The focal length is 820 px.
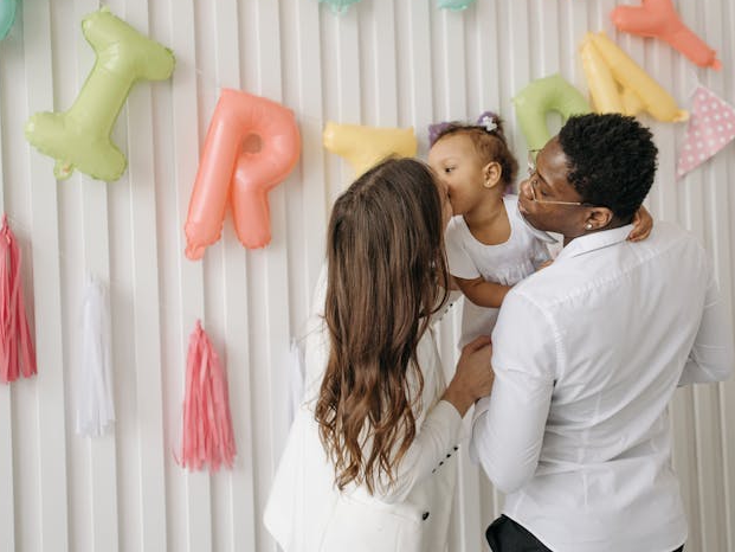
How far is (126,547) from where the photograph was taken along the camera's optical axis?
183 centimetres

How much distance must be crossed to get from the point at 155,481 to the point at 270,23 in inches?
42.8

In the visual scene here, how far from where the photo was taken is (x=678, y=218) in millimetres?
2463

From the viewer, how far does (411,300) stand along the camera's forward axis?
1.38 metres

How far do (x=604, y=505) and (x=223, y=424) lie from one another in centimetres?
86

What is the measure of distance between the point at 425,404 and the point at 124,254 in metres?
0.78

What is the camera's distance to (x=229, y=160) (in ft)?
5.94

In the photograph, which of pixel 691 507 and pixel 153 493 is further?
pixel 691 507

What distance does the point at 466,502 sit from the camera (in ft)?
7.12

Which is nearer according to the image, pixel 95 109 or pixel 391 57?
pixel 95 109

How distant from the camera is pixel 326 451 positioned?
1.45m

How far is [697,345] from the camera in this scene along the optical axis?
159cm

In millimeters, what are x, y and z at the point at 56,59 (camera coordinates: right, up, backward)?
(-662, 459, -1752)

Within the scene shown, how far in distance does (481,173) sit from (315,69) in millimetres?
535

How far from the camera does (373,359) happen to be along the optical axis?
4.49 feet

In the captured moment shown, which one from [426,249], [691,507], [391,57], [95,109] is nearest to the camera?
[426,249]

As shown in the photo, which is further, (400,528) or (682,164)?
(682,164)

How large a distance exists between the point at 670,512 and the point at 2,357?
1327 millimetres

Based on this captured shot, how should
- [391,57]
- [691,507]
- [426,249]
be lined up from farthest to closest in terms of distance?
[691,507] > [391,57] > [426,249]

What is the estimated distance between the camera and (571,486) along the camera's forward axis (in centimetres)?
146

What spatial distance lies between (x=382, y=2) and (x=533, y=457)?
48.3 inches

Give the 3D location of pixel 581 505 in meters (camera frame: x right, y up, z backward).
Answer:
(0.38, -0.40, -1.45)

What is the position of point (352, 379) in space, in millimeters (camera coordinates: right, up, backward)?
(-26, -175, -1391)
